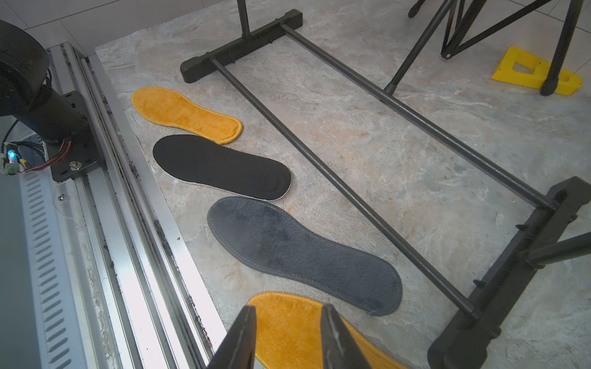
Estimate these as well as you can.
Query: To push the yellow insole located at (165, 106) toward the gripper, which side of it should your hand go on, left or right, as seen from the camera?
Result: left
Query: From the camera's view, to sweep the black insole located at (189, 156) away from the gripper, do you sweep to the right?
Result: no
